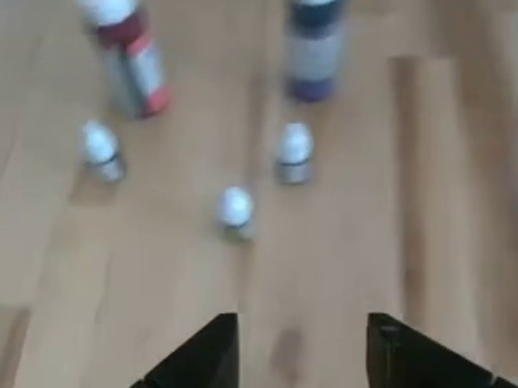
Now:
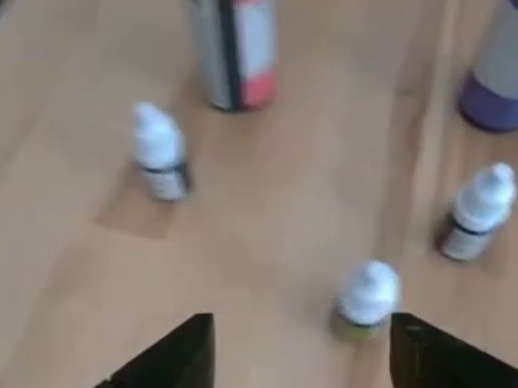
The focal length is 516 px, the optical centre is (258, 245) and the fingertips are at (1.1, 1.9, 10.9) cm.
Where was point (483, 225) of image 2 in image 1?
[295, 159]
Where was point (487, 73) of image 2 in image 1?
[293, 68]
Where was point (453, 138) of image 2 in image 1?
[286, 109]
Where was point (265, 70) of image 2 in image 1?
[159, 89]
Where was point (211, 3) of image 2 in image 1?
[115, 57]
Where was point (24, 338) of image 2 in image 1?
[40, 280]
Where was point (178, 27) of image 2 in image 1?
[95, 65]
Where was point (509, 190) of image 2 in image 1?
[302, 137]
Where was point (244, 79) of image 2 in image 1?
[147, 99]
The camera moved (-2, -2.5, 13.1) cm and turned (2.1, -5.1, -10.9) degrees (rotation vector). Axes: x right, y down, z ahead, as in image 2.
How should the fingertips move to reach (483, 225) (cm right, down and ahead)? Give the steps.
Match in image 1: (295, 159)
Lens distortion: small
With the camera's turn undone = (295, 159) rotated by (-2.1, 5.1, 10.9) degrees = (355, 190)
Disparity in x = 355 - 483 = -128 px
Pixels from centre = 355 - 258 = 97 px
Depth = (focal length * move right - pixels from centre * move ahead) / disparity = (516 * (-2) - 97 * 13.1) / (-128) = (-1032 - 1270.7) / (-128) = -2302.7 / (-128) = 18.0 cm
Right of the camera = (x - centre x) * depth / focal length = (483 - 258) * 18.0 / 516 = 7.8 cm
Down from the camera = (y - centre y) * depth / focal length = (225 - 245) * 18.0 / 516 = -0.7 cm
From the fingertips = (right, down, depth) - fingertips = (7.8, -0.7, 18.0) - (1.1, 1.9, 10.9) = (6.7, -2.6, 7.1) cm
Between the fingers? no
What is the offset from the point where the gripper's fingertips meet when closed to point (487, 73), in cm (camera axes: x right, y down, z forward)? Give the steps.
Match in image 1: (293, 68)
Lens distortion: small
With the camera's turn undone = (293, 68) rotated by (-2.1, 5.1, 10.9) degrees = (370, 101)
Disparity in x = 370 - 487 = -117 px
Pixels from centre = 370 - 258 = 112 px
Depth = (focal length * move right - pixels from centre * move ahead) / disparity = (516 * (-2) - 112 * 13.1) / (-117) = (-1032 - 1467.2) / (-117) = -2499.2 / (-117) = 21.4 cm
Right of the camera = (x - centre x) * depth / focal length = (487 - 258) * 21.4 / 516 = 9.5 cm
Down from the camera = (y - centre y) * depth / focal length = (73 - 245) * 21.4 / 516 = -7.1 cm
From the fingertips = (right, down, depth) - fingertips = (9.5, -7.1, 21.4) - (1.1, 1.9, 10.9) = (8.4, -9.0, 10.5) cm
Between the fingers? no
